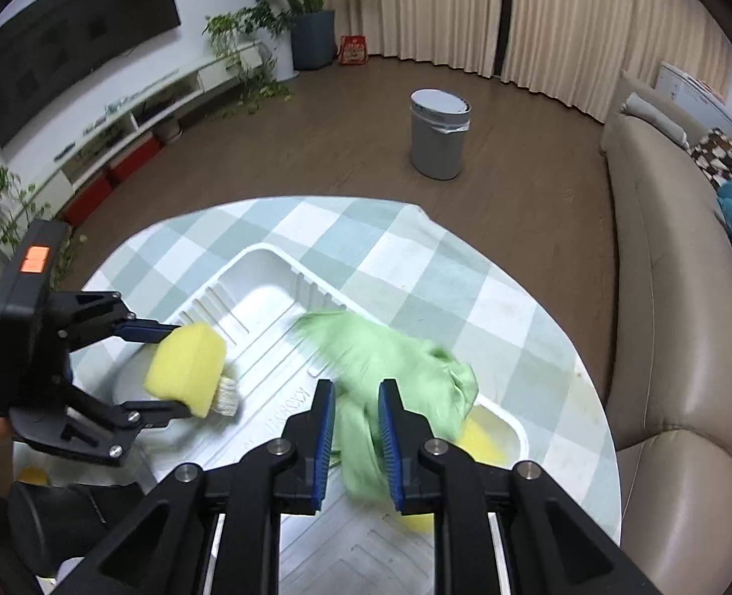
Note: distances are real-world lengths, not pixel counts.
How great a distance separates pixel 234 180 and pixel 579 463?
1.380 metres

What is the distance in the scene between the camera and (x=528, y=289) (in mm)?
803

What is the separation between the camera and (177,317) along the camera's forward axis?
8.86 inches

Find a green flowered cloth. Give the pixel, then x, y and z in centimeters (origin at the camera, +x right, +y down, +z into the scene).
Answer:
(394, 359), at (1.4, 3.1, 15.3)

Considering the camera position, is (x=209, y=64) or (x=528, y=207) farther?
(x=209, y=64)

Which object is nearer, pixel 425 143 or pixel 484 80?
pixel 425 143

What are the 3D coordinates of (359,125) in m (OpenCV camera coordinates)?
(-0.025, -0.847, 1.344)

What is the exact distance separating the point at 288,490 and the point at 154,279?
320mm

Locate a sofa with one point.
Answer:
(665,264)

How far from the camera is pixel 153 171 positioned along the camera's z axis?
4.328ft

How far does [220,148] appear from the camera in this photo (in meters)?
1.339

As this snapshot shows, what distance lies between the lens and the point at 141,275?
0.957 ft

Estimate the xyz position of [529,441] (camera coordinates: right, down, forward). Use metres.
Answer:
(0.123, 0.105, 0.187)

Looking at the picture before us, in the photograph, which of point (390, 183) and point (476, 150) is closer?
point (390, 183)

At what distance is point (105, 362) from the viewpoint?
232 mm

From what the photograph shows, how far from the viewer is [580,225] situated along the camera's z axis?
94.0 cm

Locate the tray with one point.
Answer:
(253, 294)

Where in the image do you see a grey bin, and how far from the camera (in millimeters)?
(439, 133), 894 millimeters

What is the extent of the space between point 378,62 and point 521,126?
1409mm

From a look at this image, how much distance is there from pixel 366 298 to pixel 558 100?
2581mm

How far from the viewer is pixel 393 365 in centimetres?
15.1
